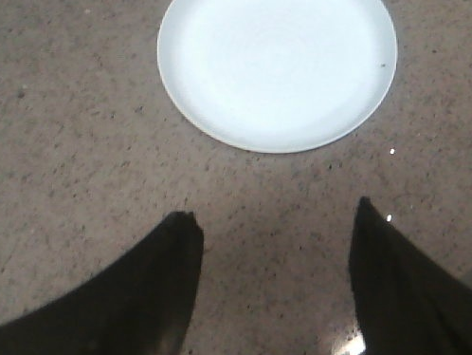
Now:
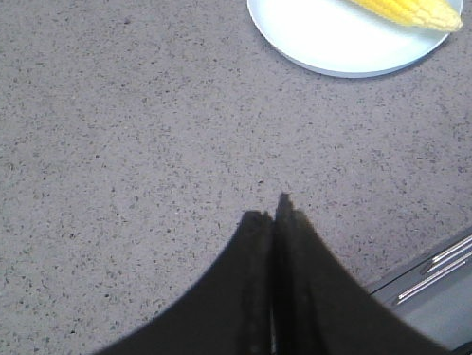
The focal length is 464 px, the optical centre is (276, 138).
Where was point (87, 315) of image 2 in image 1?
out of view
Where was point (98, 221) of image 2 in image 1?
out of view
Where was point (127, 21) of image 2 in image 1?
[20, 94]
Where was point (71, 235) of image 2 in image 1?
out of view
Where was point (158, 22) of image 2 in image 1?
[58, 92]
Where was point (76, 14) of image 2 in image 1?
out of view
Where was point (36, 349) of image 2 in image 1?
out of view
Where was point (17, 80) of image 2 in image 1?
out of view
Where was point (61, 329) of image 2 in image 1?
out of view
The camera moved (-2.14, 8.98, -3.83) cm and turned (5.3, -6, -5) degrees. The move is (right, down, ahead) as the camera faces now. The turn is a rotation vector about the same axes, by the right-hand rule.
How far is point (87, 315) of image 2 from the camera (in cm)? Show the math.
Match in image 1: out of view, so can't triangulate
Depth by eye ≈ 30.0 cm
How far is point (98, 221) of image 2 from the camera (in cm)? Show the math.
Match in image 1: out of view, so can't triangulate
Depth by eye ≈ 33.0 cm
